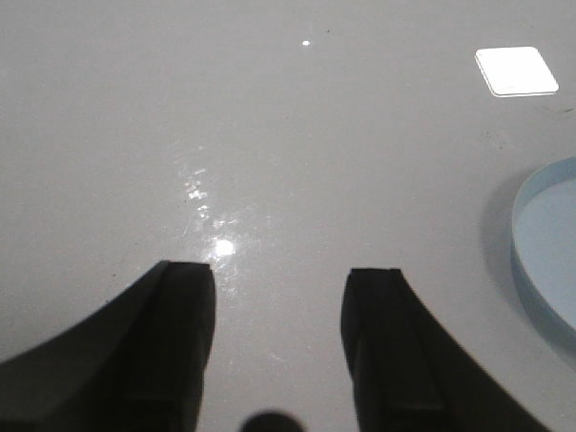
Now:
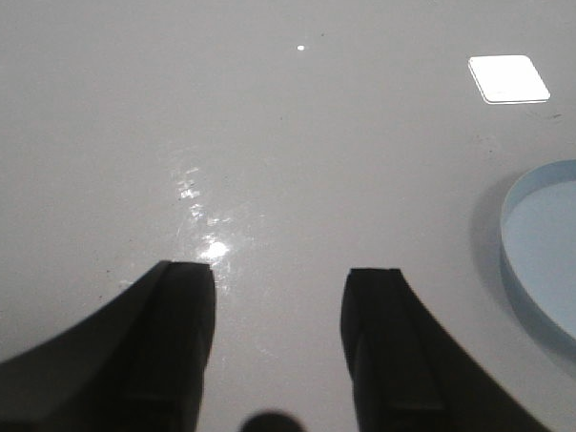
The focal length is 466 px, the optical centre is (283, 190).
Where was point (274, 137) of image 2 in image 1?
[279, 136]
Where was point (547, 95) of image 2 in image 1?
[556, 87]
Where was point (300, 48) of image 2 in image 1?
[305, 43]
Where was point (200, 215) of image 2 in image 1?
[206, 216]
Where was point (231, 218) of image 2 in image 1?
[237, 220]
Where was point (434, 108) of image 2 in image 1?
[442, 103]
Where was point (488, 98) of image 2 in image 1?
[496, 92]
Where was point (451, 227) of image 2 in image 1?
[460, 225]
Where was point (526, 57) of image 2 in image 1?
[534, 49]
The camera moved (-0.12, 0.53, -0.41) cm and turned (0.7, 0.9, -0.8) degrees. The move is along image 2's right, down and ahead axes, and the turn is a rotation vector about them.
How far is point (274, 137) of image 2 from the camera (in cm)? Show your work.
Same point in image 1: (279, 136)
Lens distortion: small
Without the rotation = (279, 136) rotated by (-0.7, -0.9, 0.8) degrees = (272, 142)
Parallax in y = 142 - 137 = 5 px, too small to triangulate
Estimated depth ≈ 44.4 cm
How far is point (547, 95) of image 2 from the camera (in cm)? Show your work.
Same point in image 1: (556, 87)
Lens distortion: small
Without the rotation = (556, 87) rotated by (-0.7, -0.9, 0.8) degrees = (547, 98)
Parallax in y = 98 - 95 = 3 px, too small to triangulate
Estimated depth ≈ 48.8 cm
